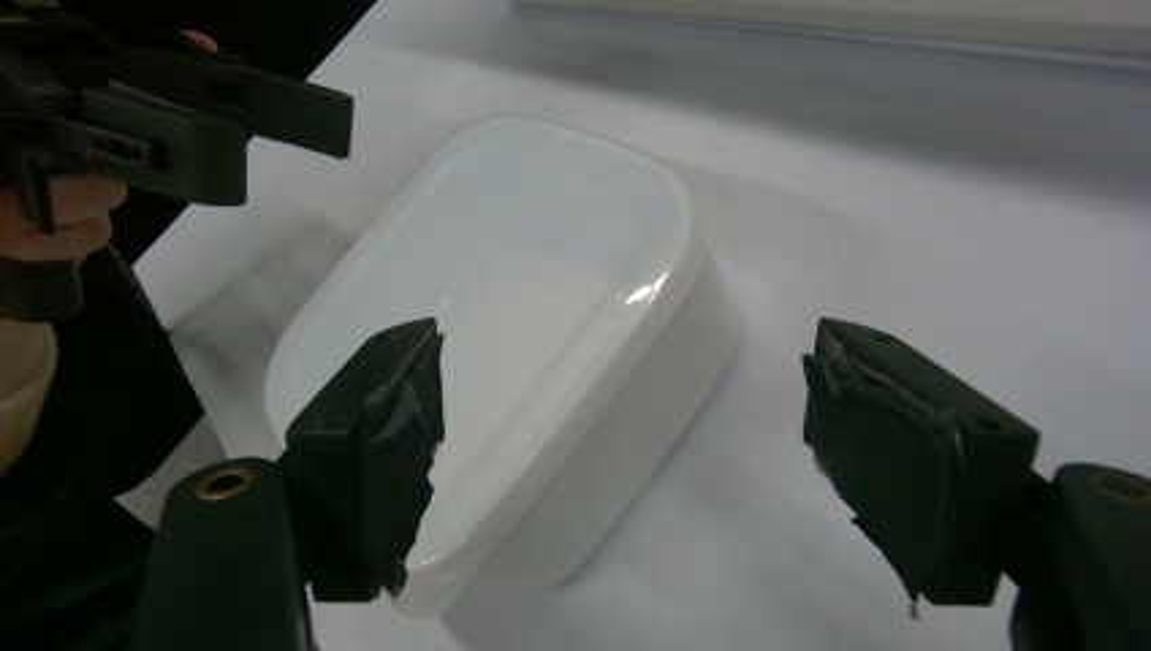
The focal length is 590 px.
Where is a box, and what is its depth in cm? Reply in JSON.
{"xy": [503, 297], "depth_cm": 15.4}
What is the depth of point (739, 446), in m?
0.175
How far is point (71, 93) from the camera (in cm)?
15.0
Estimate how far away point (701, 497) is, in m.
0.173
